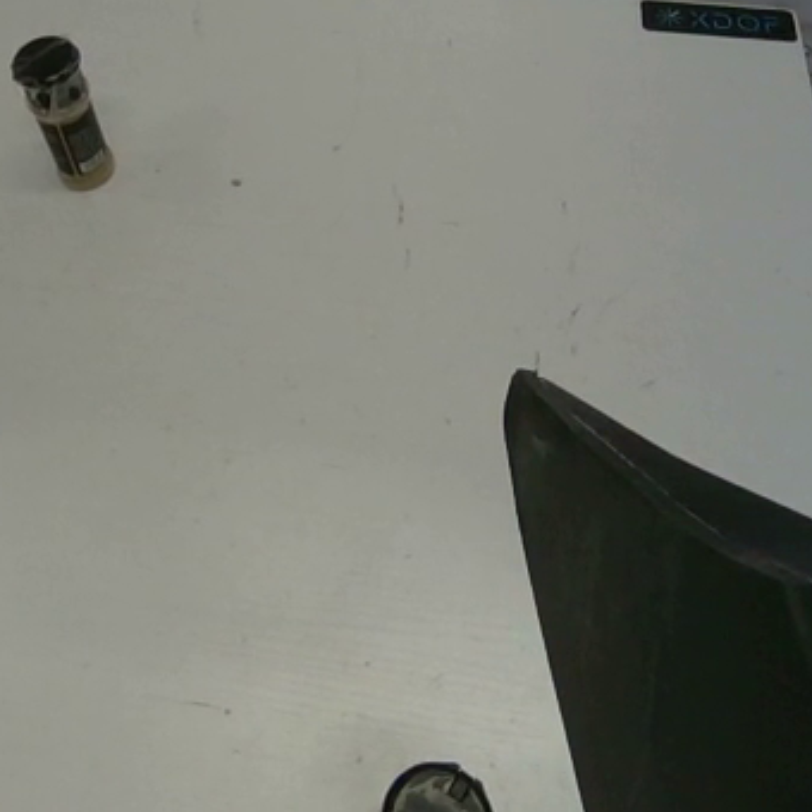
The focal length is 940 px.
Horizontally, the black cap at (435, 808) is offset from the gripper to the right.
